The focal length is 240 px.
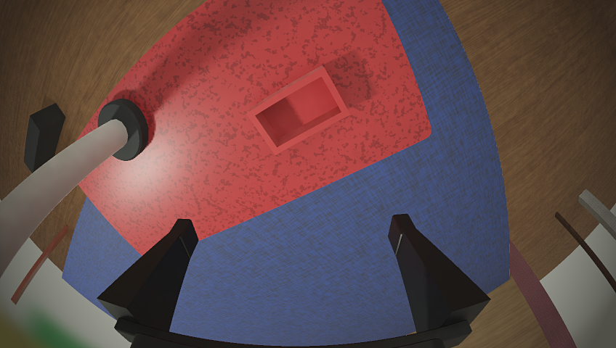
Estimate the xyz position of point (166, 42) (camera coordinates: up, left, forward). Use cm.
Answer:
(15.8, 16.9, 22.5)

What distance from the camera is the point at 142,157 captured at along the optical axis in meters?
0.30

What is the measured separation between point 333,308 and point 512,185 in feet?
5.86

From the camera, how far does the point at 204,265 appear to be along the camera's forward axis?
419 mm

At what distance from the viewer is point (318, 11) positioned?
21.8 cm

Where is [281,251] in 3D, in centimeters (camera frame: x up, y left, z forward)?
(-13.3, 4.5, 39.4)

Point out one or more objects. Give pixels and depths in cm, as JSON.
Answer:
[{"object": "tray", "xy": [298, 110], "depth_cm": 27.2}]

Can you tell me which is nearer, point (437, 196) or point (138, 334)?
point (138, 334)

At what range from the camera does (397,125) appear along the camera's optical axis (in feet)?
0.94

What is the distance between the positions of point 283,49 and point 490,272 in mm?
691

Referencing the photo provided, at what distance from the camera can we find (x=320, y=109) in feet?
0.89

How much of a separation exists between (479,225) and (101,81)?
1803mm

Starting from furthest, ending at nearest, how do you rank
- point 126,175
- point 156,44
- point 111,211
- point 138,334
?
1. point 111,211
2. point 126,175
3. point 156,44
4. point 138,334

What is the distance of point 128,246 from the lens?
402mm

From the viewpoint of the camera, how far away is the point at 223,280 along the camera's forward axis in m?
0.44

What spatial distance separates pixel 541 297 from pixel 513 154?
3.296ft

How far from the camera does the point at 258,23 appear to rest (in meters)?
0.22

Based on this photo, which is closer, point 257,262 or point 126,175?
point 126,175
